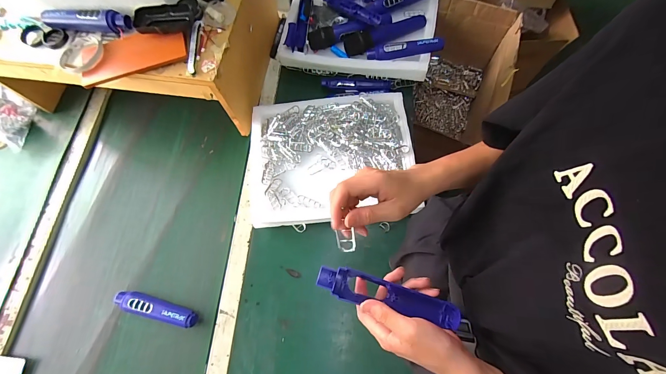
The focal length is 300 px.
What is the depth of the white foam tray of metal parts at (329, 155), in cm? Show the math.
Opposite edges: (248, 162), (415, 162)
Physical span ≈ 36.6 cm
Apparent span = 415 − 248 = 167 px
Depth = focal length × physical span ÷ apparent span = 300 × 36.6 ÷ 167 = 65.7 cm
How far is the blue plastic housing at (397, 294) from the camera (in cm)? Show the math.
Opposite edges: (318, 274), (461, 321)
Physical span ≈ 18.5 cm
Apparent span = √((461 − 318)² + (321 − 274)²) = 151 px
Depth = focal length × physical span ÷ apparent span = 300 × 18.5 ÷ 151 = 36.8 cm
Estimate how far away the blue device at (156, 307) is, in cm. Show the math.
Opposite edges: (114, 297), (198, 320)
Physical span ≈ 17.2 cm
Apparent span = √((198 − 114)² + (320 − 297)²) = 87 px
Depth = focal length × physical span ÷ apparent span = 300 × 17.2 ÷ 87 = 59.3 cm
